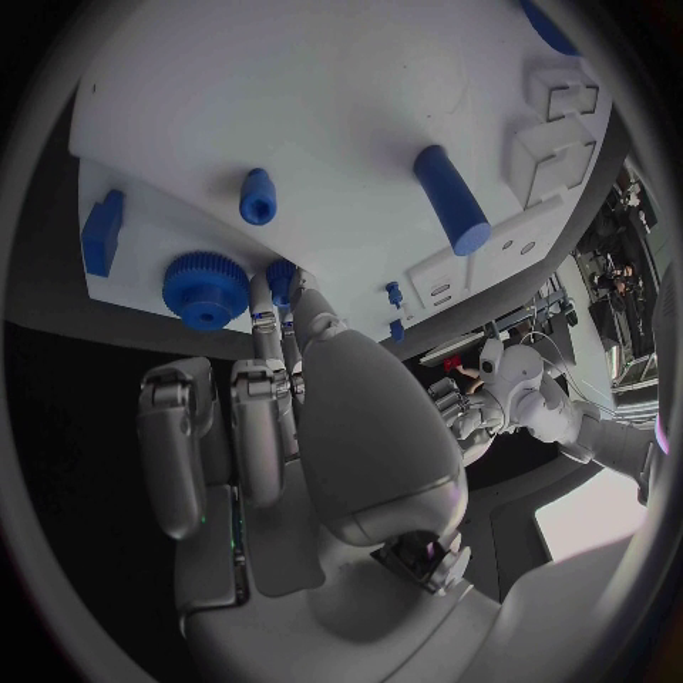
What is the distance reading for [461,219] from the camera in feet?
0.17

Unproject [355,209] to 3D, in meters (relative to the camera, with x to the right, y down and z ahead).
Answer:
(0.009, -0.052, 0.085)

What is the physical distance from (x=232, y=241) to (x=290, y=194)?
0.152 feet

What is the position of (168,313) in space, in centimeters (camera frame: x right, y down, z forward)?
(-14.0, -1.9, 12.3)

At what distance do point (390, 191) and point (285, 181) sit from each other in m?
0.05

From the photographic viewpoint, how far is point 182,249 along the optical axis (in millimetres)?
83

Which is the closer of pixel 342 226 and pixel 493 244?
pixel 342 226

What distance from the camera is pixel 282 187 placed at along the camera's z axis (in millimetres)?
65

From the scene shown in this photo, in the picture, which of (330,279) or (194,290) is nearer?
(194,290)

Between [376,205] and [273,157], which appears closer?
[273,157]

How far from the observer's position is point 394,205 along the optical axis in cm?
8.7

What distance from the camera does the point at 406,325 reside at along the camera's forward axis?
1.010ft

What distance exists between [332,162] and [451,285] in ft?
0.61

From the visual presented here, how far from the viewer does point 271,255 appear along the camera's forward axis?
0.369ft

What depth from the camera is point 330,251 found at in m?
0.11

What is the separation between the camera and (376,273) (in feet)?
0.52

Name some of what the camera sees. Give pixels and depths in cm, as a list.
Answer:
- round blue toothed gear (205, 289): 9.8 cm

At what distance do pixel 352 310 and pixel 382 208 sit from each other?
0.12 m
